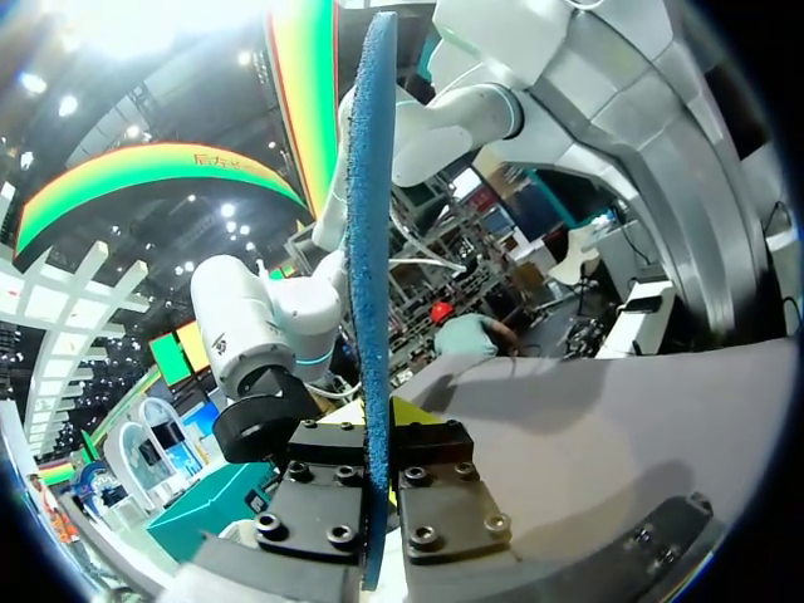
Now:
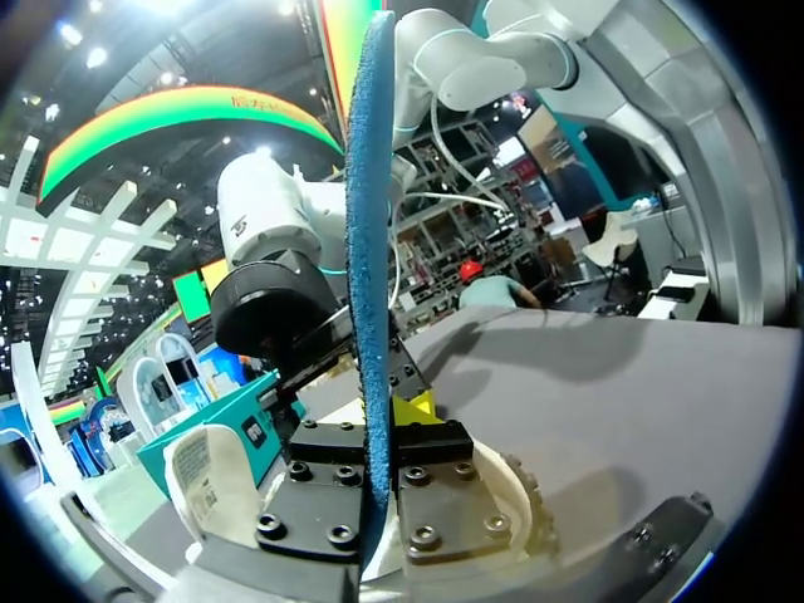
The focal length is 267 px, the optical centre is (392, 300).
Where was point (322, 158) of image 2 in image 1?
[285, 213]
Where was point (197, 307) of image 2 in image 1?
[176, 369]
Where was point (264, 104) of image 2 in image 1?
[226, 161]
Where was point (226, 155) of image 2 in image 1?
[192, 214]
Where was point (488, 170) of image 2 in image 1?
[447, 207]
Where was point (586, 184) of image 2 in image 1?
[544, 204]
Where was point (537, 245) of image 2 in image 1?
[503, 276]
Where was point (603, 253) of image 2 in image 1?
[569, 272]
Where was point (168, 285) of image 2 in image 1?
[145, 348]
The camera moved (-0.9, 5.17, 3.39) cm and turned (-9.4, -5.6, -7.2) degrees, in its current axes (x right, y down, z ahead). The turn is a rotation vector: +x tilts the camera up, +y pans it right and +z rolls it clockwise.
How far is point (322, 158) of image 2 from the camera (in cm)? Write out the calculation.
Same point in image 1: (285, 213)
Lens distortion: too large to triangulate
Depth by eye ≈ 555.8 cm
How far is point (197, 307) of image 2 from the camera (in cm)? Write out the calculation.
Same point in image 1: (176, 369)
Lens distortion: too large to triangulate
Depth by eye ≈ 559.1 cm
